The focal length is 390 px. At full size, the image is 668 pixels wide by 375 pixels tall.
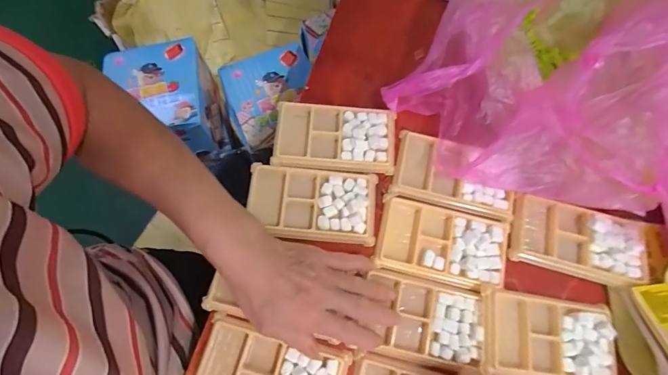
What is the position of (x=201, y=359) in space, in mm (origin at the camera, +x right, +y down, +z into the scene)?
(-125, 163, 366)

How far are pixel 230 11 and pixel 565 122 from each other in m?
0.947

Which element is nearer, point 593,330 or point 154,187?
point 154,187

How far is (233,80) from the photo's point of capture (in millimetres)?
626

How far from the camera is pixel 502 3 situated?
0.395 metres

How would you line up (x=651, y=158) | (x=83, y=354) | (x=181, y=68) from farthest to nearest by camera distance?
(x=181, y=68) → (x=651, y=158) → (x=83, y=354)

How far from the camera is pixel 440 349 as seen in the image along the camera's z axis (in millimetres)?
374

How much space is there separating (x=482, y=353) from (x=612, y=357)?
0.127 meters

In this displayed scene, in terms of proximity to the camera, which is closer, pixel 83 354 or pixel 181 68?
pixel 83 354

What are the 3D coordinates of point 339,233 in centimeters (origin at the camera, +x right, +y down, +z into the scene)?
(0.6, 4.8, 40.4)

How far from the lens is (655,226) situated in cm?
42.5

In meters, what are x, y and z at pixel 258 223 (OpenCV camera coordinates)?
(-0.071, 0.034, 0.364)

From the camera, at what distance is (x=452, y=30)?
1.335ft

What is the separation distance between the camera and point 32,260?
193 millimetres

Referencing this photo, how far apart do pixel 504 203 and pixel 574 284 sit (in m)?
0.109

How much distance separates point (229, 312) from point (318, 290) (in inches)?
4.11

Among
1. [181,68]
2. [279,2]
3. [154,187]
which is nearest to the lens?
[154,187]

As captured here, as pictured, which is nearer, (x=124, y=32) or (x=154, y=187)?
(x=154, y=187)

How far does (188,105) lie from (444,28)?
1.286ft

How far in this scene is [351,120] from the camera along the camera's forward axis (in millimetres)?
445

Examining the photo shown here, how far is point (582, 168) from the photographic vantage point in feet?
1.269

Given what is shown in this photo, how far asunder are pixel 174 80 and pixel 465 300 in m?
0.522

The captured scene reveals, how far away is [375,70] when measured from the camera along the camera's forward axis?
0.486 meters
